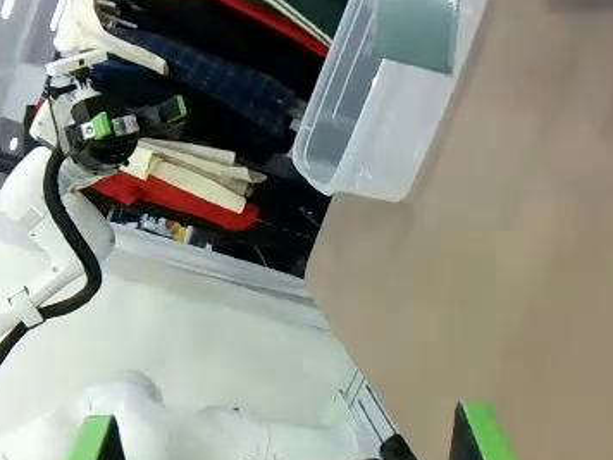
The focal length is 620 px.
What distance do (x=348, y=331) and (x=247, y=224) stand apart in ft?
4.636

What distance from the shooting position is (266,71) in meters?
1.853

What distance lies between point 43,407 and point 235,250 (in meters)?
1.002

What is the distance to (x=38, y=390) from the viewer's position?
1833mm

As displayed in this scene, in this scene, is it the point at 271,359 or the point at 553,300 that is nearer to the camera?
the point at 553,300

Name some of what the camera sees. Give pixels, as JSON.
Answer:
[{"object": "box", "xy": [388, 76]}]

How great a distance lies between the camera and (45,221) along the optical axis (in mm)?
756

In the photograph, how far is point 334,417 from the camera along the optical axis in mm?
987

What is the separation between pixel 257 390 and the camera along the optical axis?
2.003 m

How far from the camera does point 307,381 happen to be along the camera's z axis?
2.048 metres

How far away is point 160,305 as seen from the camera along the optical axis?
188.0 centimetres

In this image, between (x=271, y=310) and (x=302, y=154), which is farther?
(x=271, y=310)

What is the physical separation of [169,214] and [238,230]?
26.0cm

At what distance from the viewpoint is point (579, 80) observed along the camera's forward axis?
497 mm

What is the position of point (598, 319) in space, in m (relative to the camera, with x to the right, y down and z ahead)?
(0.208, 0.062, 0.406)

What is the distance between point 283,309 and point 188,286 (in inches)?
13.23

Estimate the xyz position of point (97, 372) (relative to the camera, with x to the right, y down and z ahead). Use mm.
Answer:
(-666, 456, 1868)

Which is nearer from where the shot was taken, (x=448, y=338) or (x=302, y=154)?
(x=448, y=338)
